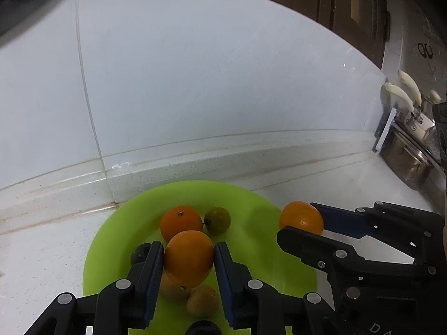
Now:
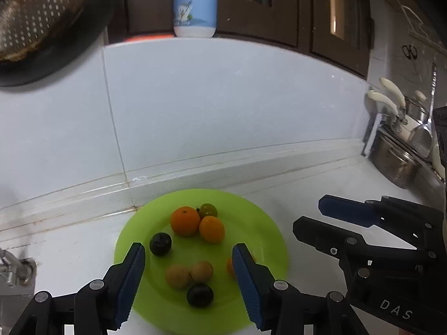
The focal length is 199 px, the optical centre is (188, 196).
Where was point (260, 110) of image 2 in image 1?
[278, 85]
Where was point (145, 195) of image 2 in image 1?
[128, 187]
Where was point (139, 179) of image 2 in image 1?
[120, 166]
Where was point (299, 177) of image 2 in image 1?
[314, 170]
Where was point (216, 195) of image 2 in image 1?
[221, 189]
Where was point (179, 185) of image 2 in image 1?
[173, 175]
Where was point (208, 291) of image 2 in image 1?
[215, 332]
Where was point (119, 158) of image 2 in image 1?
[94, 139]
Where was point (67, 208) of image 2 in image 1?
[32, 205]
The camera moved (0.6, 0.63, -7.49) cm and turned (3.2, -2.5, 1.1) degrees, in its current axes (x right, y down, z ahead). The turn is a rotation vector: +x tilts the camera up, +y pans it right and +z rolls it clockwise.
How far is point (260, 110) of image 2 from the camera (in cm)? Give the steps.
Same point in image 1: (278, 85)
Lens distortion: too large to triangulate
Depth by eye ≈ 29.0 cm
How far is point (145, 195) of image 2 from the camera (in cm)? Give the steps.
Same point in image 1: (128, 187)
Lens distortion: small
Corrected for the turn = (128, 187) rotated by (-3.2, 2.5, -1.1) degrees = (137, 199)
Disparity in x = 137 − 145 = -8 px, too small to triangulate
Depth by eye ≈ 31.0 cm
